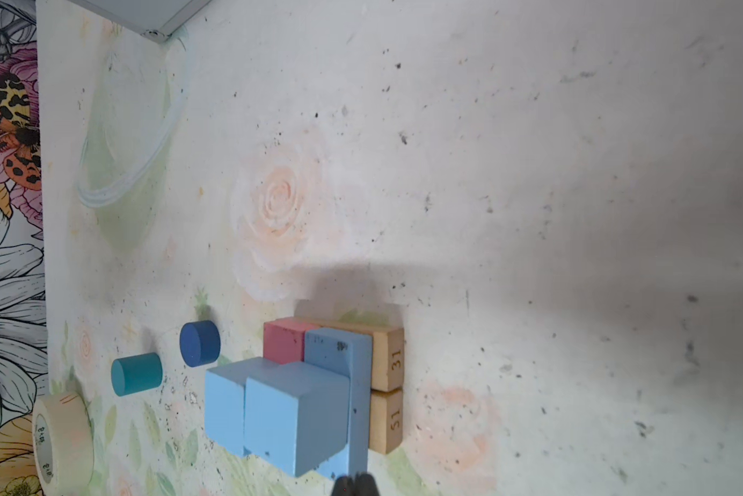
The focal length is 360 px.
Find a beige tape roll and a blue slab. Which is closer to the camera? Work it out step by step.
Beige tape roll: pixel (61, 430), depth ≈ 42.7 cm
Blue slab: pixel (297, 396), depth ≈ 12.8 cm
Comparison: 12.8 < 42.7
Closer to the camera: blue slab
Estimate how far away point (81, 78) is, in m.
0.414
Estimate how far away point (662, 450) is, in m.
0.112
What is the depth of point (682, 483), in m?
0.110
